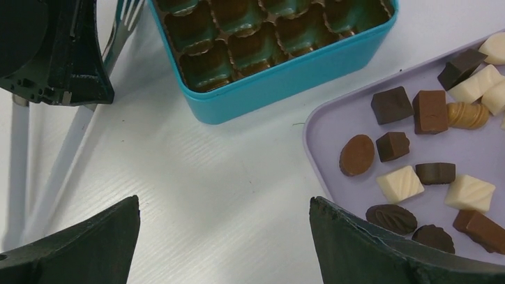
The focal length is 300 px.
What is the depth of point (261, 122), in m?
0.28
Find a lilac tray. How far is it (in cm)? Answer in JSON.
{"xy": [481, 149], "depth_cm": 25.3}
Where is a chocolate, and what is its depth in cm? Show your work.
Location: (473, 223)
Endpoints: (478, 243), (493, 222)
Size in the image = √((493 − 478)² + (243 − 222)²) = 26 px
Actual size ≈ 1.9 cm
Depth = focal length × actual size / size in the image = 300 × 1.9 / 26 = 21.9 cm
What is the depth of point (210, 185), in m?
0.27
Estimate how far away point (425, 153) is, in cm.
25.7
